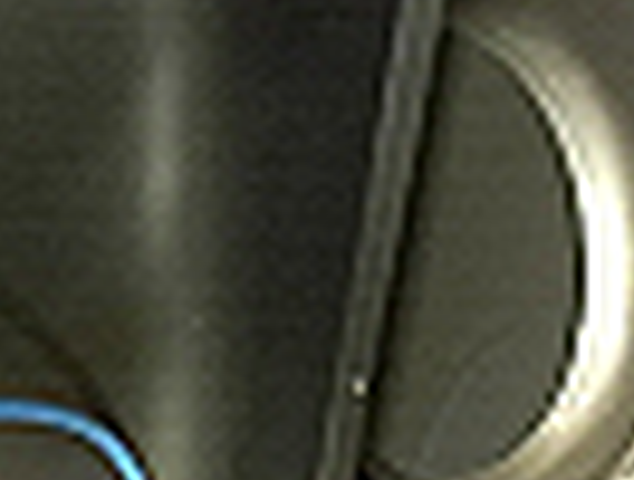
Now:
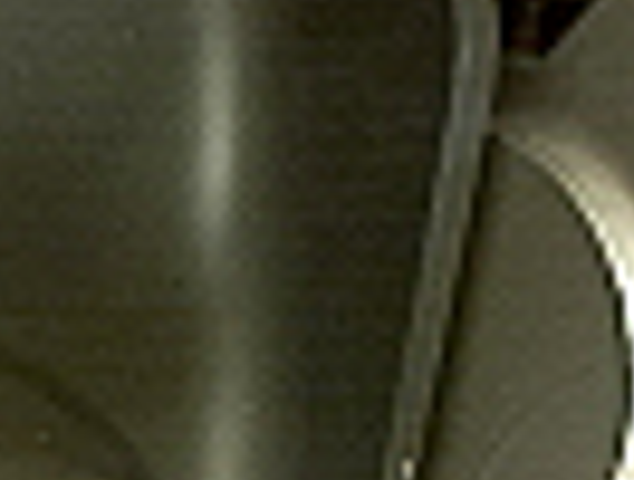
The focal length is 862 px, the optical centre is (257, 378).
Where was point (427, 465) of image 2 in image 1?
[379, 381]
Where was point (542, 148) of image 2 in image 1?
[504, 41]
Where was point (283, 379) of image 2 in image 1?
[234, 291]
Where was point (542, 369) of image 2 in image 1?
[495, 275]
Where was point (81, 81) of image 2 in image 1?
out of view
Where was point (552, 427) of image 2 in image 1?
[504, 335]
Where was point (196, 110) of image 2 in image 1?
[143, 1]
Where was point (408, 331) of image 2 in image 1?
[359, 237]
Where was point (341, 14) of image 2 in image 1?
out of view
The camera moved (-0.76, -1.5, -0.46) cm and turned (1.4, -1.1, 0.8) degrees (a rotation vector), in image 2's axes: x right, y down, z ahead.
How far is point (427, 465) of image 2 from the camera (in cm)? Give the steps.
In image 1: (379, 381)
Lens distortion: small
Corrected for the turn = (379, 381) rotated by (-1.4, 1.1, -0.8) degrees = (396, 400)
Disparity in y = 400 - 465 = -65 px
Pixels from centre = 400 - 378 = 22 px
Depth = (focal length × move down - pixels from centre × move ahead) / disparity = (862 × (-1.5) - 22 × (-0.46)) / (-65) = (-1293 - (-10.12)) / (-65) = -1282.88 / (-65) = 19.7 cm
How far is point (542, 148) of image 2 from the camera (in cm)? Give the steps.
In image 1: (504, 41)
Lens distortion: small
Corrected for the turn = (504, 41) rotated by (-1.4, 1.1, -0.8) degrees = (515, 60)
Disparity in y = 60 - 148 = -88 px
Pixels from centre = 60 - 378 = -318 px
Depth = (focal length × move down - pixels from centre × move ahead) / disparity = (862 × (-1.5) - (-318) × (-0.46)) / (-88) = (-1293 - 146.28) / (-88) = -1439.28 / (-88) = 16.4 cm
